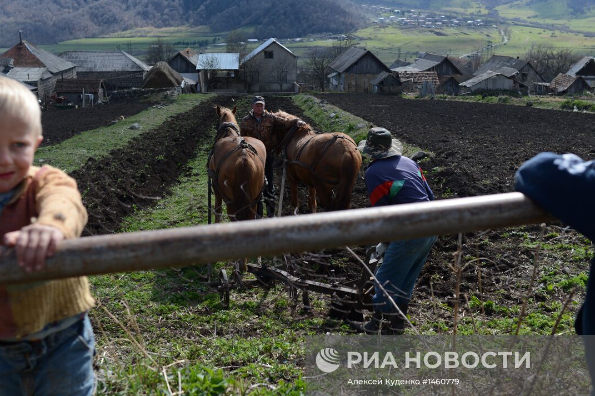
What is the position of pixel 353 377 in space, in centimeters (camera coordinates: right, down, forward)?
(42, 137, 410)

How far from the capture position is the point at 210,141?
1990 centimetres

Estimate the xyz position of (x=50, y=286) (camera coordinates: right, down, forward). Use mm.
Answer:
(-833, 298, 1829)

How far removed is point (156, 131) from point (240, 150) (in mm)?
13790

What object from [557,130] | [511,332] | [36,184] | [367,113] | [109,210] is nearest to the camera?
[36,184]

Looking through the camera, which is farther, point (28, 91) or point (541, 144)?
point (541, 144)

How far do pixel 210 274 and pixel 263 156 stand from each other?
221 centimetres

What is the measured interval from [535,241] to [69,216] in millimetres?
7664

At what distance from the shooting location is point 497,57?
67.1 metres

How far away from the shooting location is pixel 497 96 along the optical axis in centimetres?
4527

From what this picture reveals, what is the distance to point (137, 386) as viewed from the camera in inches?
108

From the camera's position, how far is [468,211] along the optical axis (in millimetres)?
1678

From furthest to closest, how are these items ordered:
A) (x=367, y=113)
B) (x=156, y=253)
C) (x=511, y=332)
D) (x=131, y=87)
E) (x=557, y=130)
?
1. (x=131, y=87)
2. (x=367, y=113)
3. (x=557, y=130)
4. (x=511, y=332)
5. (x=156, y=253)

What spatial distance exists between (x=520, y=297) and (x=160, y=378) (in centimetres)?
473

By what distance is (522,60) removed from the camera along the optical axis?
6156 centimetres

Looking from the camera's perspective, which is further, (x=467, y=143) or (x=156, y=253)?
(x=467, y=143)

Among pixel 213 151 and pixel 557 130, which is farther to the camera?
pixel 557 130

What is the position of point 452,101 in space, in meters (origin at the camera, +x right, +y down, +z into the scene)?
(11.92, -7.44, 41.22)

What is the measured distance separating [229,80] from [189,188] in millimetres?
49604

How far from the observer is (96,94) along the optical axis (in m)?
50.5

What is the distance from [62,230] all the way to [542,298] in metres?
5.83

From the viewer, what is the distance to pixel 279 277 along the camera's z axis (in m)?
6.31

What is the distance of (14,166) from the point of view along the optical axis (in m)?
1.71
